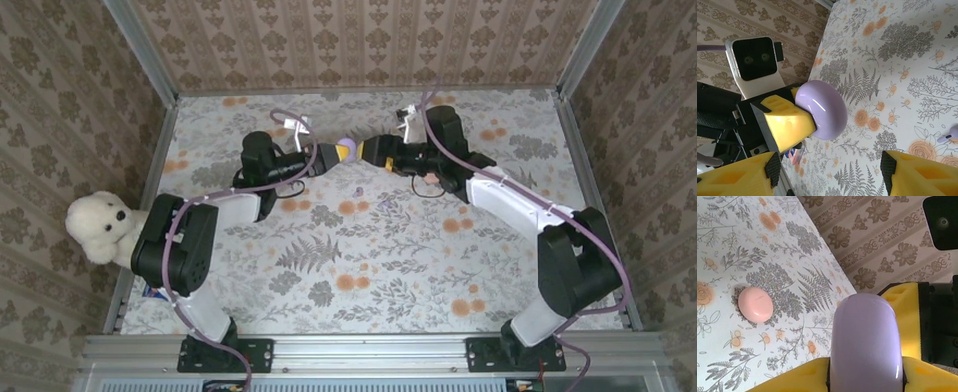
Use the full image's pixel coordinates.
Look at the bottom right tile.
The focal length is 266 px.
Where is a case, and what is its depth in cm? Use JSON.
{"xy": [864, 363], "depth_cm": 6.9}
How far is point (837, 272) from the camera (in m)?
0.672
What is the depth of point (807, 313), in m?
0.460
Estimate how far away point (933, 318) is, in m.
0.205
